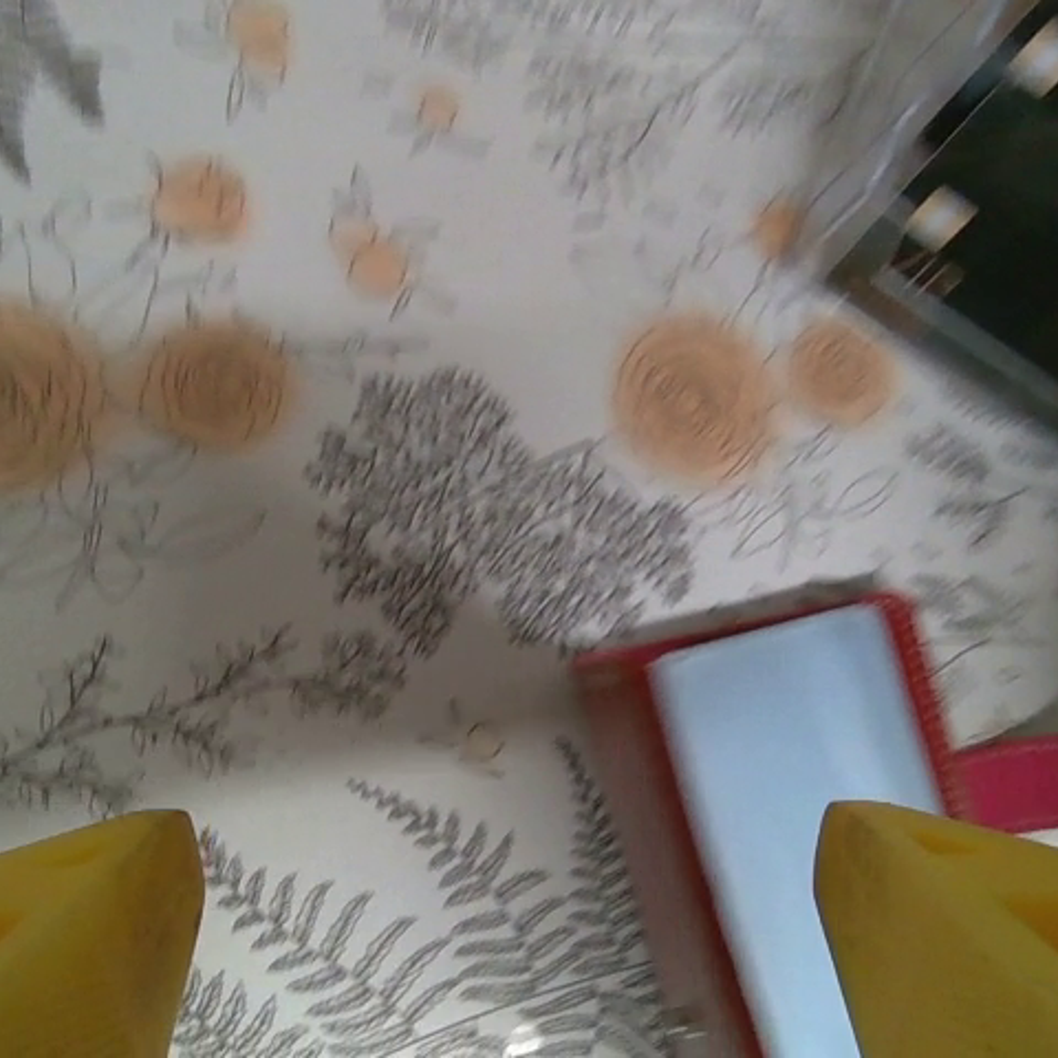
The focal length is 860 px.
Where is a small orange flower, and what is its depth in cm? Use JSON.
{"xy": [840, 369], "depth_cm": 21.2}
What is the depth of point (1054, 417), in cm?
21.7
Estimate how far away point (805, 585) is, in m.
0.200
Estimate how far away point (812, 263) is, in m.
0.214
